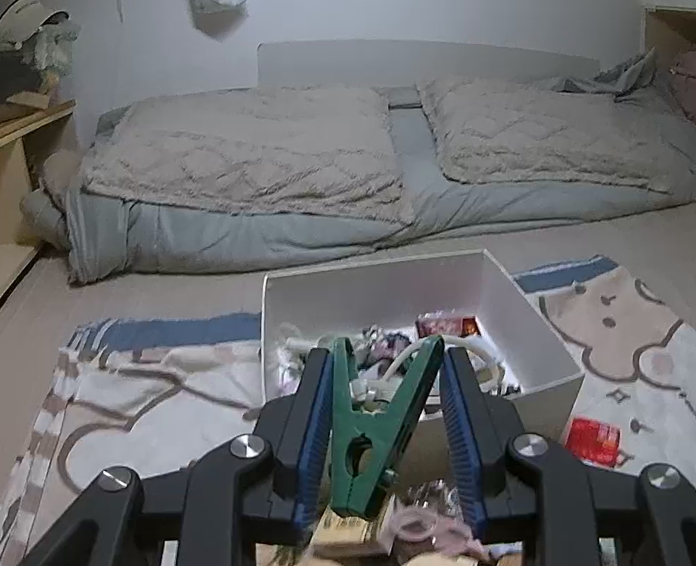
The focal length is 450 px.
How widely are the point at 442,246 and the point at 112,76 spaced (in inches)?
39.97

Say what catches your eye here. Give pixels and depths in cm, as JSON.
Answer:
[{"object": "green clothes peg", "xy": [374, 427], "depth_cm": 10.6}, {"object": "open white box", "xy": [525, 333], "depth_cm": 50.9}, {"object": "red packet", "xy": [594, 438], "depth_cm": 43.5}]

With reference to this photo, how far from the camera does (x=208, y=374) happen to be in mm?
573

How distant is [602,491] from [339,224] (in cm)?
84.2

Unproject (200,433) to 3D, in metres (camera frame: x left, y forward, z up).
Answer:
(0.177, 0.490, -0.179)

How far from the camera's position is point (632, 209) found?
0.983 m

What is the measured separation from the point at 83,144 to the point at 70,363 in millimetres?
871

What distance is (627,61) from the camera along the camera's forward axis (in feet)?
4.117

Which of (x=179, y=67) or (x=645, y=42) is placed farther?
(x=645, y=42)

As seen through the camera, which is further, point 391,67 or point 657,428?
point 391,67

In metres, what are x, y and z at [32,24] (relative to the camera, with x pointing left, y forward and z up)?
(0.784, 0.733, 0.593)

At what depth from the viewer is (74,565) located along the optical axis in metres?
0.054

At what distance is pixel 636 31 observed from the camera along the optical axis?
48.11 inches

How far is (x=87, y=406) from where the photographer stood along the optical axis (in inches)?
18.79

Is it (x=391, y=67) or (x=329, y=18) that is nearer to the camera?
(x=329, y=18)

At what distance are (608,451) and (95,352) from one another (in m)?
0.672

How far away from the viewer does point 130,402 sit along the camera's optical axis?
509 millimetres

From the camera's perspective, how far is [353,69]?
1.157 meters
